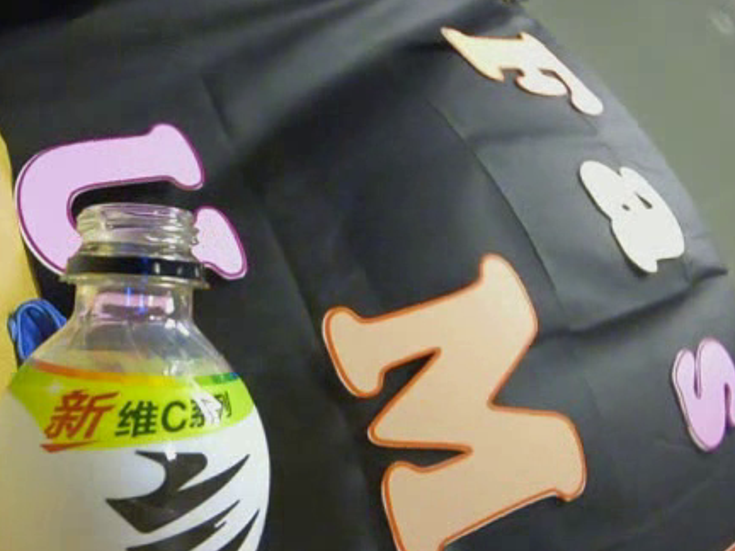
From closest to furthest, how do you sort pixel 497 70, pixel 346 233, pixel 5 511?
pixel 5 511 < pixel 346 233 < pixel 497 70

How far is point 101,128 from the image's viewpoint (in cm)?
64.6

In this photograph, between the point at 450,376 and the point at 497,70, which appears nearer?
the point at 450,376

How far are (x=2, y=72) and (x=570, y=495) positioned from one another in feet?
3.23

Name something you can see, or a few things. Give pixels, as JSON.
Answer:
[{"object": "water bottle", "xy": [123, 512]}]

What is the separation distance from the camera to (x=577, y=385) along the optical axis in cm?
67.1

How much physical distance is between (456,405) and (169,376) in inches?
21.62

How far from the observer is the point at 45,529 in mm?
62

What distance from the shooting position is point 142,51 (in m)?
0.70

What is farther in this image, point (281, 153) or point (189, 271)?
point (281, 153)

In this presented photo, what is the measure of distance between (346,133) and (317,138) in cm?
4.6

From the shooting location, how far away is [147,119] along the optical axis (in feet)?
2.20

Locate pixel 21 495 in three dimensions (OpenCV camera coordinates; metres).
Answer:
(-0.050, 0.038, 0.063)

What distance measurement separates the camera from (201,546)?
0.239 ft

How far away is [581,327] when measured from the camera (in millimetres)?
726

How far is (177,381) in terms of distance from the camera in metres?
0.08

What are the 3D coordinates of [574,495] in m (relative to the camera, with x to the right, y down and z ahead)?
(0.280, 0.269, 0.589)

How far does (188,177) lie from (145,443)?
0.64m
